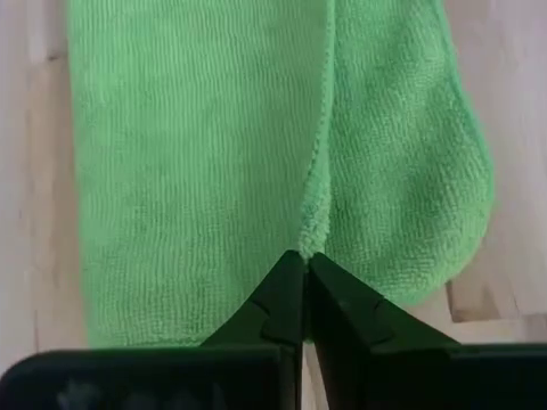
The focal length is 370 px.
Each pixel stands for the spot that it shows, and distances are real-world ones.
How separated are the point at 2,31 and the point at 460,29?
0.216 meters

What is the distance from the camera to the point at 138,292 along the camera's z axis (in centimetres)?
13.7

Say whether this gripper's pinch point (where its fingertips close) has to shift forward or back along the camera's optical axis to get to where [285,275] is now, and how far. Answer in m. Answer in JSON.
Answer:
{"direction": "back", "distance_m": 0.022}

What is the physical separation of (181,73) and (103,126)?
0.039 meters

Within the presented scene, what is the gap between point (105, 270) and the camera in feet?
0.461

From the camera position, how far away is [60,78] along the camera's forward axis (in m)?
0.177

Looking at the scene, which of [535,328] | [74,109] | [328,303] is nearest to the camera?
[328,303]

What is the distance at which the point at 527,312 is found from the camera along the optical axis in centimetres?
13.3

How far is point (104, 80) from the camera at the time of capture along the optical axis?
0.153m

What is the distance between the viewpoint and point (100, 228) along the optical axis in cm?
14.4

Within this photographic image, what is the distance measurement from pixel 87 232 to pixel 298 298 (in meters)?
0.105

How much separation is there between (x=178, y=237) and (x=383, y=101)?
9.1 cm

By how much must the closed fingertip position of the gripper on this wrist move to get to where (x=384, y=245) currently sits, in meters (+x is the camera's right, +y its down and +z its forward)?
(0.026, -0.005, 0.017)

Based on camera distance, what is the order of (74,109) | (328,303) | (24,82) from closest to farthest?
1. (328,303)
2. (74,109)
3. (24,82)

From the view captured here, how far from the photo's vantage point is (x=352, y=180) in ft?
0.427

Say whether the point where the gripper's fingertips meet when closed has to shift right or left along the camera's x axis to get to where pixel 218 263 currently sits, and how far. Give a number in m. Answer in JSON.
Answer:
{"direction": "left", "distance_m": 0.033}

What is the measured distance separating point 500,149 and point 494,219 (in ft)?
0.089

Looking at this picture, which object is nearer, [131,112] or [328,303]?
[328,303]

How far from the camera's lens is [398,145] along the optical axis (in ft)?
0.426

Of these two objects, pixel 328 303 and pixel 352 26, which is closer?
pixel 328 303

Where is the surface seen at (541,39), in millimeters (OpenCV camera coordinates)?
(106, -66, 144)

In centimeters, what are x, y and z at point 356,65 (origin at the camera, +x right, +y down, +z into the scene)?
(3.1, -5.2, 13.8)

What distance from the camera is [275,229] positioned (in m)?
0.136

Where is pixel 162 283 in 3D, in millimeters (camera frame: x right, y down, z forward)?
(-41, 29, 137)

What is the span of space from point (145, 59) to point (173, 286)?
9.4cm

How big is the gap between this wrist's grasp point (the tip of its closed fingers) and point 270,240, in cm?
3.0

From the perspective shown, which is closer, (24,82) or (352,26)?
(352,26)
